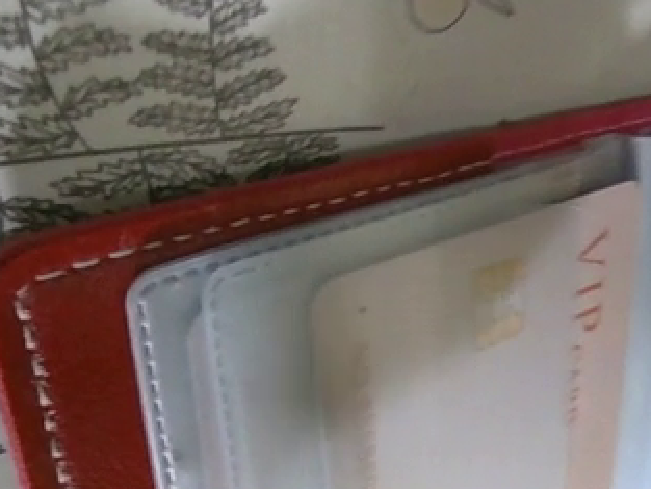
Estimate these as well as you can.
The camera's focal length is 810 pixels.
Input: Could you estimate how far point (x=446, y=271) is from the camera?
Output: approx. 10.0cm
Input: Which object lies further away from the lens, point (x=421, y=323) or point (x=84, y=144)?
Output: point (x=421, y=323)
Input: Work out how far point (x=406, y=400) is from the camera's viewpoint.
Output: approx. 10.2cm
